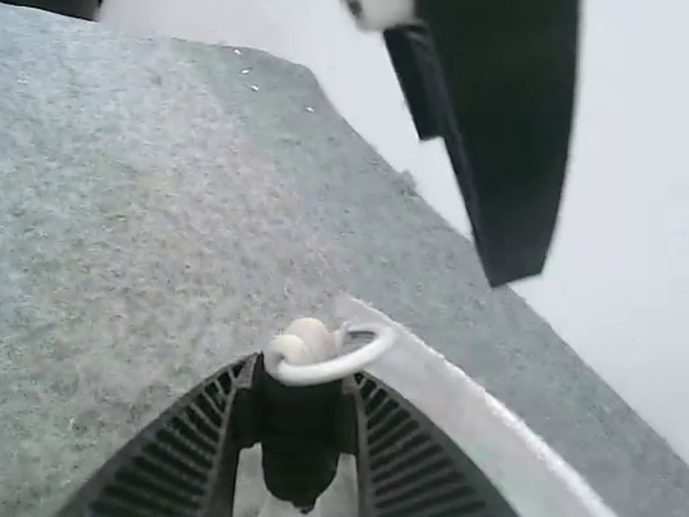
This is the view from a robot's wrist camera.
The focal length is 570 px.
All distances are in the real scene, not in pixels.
The point at (659,445) and the point at (394,294) are 216 mm apart.
The camera sees the point at (362,50) at a depth of 678 mm.
The point at (394,294) appears at a camera distance of 405 mm.
